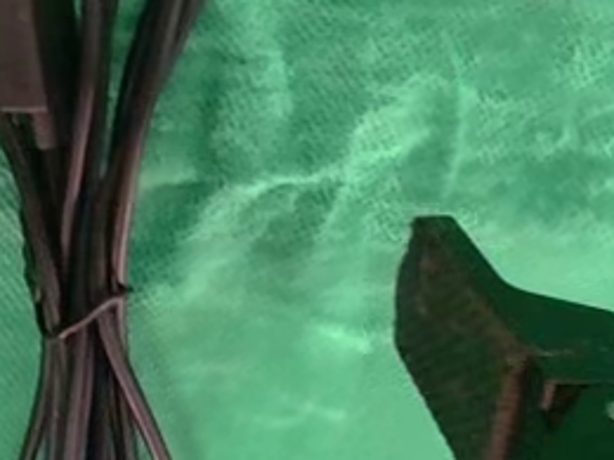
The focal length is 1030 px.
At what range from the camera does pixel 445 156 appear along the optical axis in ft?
0.59

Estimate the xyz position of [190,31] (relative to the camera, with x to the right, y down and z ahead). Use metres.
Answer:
(-0.018, -0.030, 0.157)

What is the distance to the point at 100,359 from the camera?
0.17 m

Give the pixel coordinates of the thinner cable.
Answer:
(81,227)

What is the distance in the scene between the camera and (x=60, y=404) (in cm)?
16.7

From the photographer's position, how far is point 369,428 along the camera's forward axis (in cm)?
19.5

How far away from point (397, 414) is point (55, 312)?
6.8cm

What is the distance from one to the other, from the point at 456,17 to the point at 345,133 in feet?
0.08

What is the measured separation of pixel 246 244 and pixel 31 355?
0.04 meters

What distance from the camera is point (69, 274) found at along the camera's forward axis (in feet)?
0.53

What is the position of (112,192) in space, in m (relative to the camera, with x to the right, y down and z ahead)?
(-0.030, -0.006, 0.159)

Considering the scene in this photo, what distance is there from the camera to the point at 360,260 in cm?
18.2

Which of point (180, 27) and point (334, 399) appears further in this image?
point (334, 399)

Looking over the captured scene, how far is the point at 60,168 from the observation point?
0.15 metres

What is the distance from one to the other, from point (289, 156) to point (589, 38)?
0.170 ft

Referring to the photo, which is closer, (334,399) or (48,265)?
(48,265)

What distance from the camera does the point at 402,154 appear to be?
177mm
